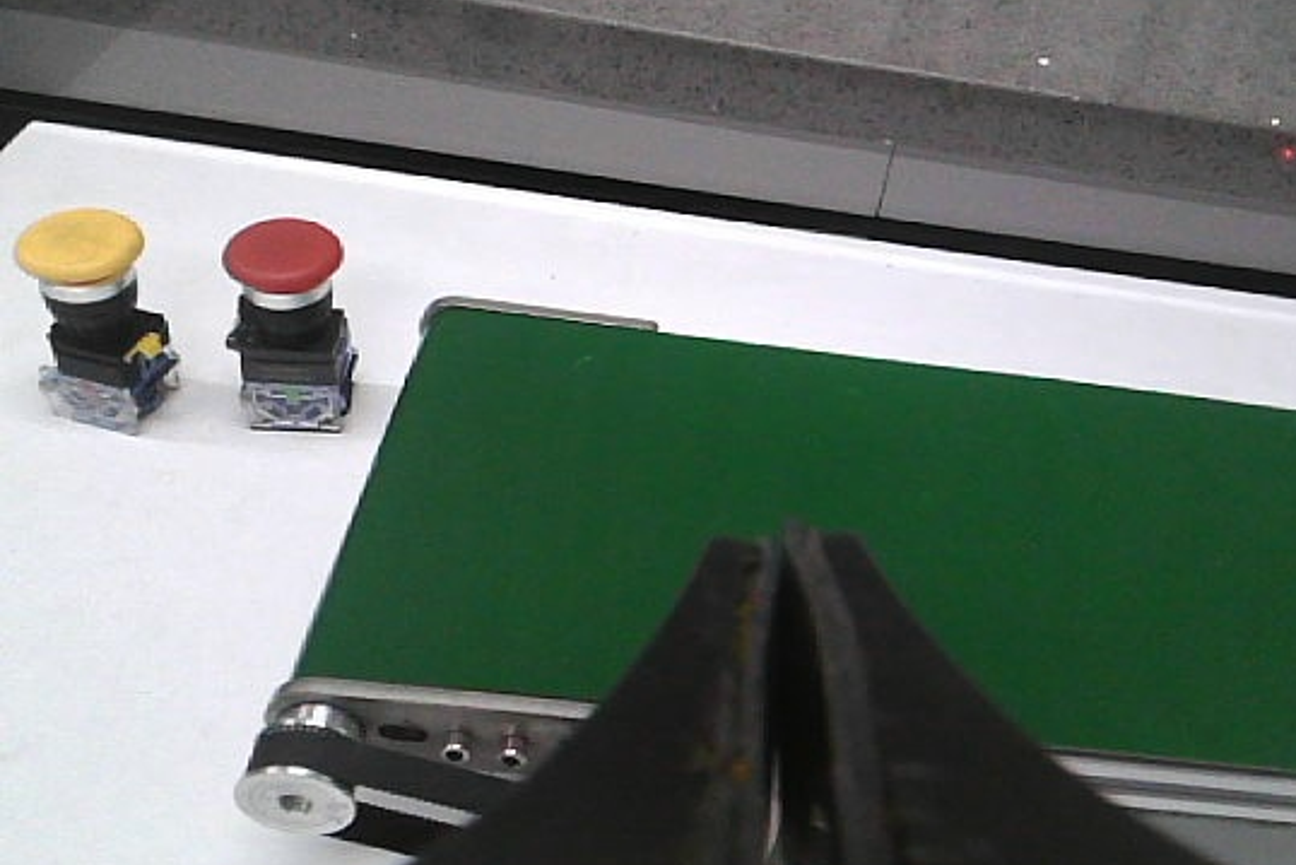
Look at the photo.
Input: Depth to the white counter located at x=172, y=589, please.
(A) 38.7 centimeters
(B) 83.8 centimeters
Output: A
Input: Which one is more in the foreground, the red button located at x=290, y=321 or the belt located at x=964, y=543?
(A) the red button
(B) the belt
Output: B
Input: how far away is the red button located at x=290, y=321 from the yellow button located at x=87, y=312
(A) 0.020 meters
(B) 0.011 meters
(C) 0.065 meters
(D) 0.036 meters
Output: C
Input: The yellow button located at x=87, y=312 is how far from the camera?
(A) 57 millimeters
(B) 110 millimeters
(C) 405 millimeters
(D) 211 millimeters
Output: C
